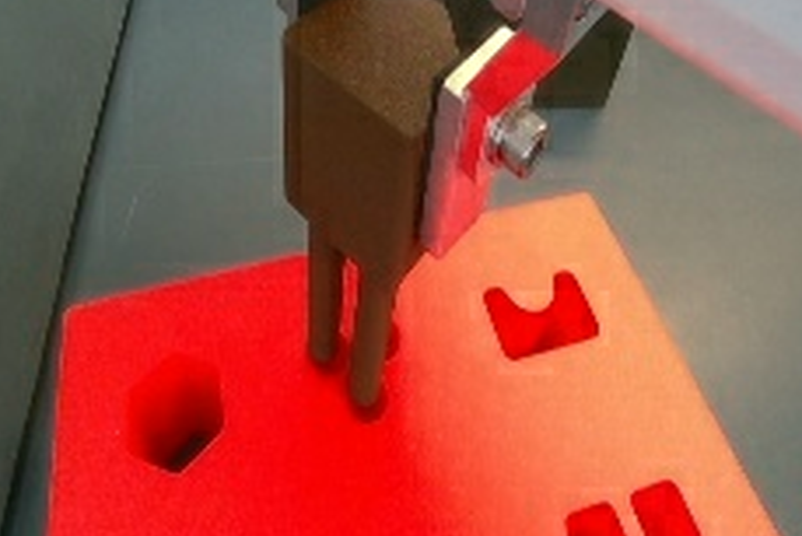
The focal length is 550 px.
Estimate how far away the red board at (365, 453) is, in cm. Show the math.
Real span ~ 23.4 cm
Edges: (57, 453), (730, 453)
Apparent span = 730 - 57 = 673 px
Distance = focal length * real span / apparent span = 550 * 23.4 / 673 = 19.1 cm
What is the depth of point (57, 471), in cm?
18.2
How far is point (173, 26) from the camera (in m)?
0.394
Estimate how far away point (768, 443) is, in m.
0.249
